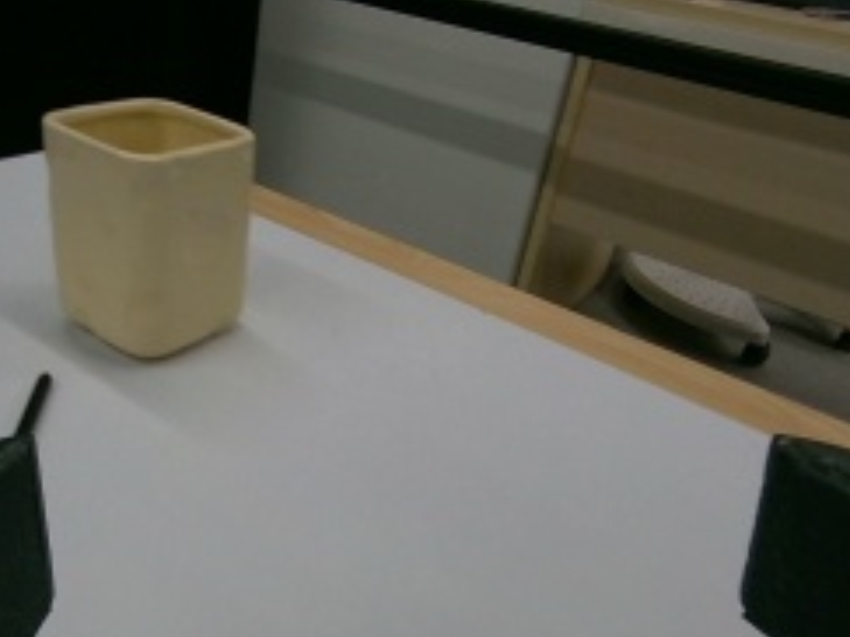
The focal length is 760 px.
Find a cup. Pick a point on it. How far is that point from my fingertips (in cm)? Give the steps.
Where the fingertips would meet: at (387, 474), depth: about 11.2 cm
Cup: at (152, 162), depth: about 33.4 cm
Forward = object depth - fingertip depth = 33.4 - 11.2 = 22.2 cm
Right of the fingertips: about -8.5 cm
Down from the fingertips: about -12.1 cm
Straight-line distance = sqrt(forward^2 + right^2 + down^2) = sqrt(22.2^2 + (-8.5)^2 + (-12.1)^2) = 26.7 cm
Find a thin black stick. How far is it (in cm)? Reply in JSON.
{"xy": [43, 383], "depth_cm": 36.6}
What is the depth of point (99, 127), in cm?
39.0
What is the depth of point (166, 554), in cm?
29.1
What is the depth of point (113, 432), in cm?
34.8
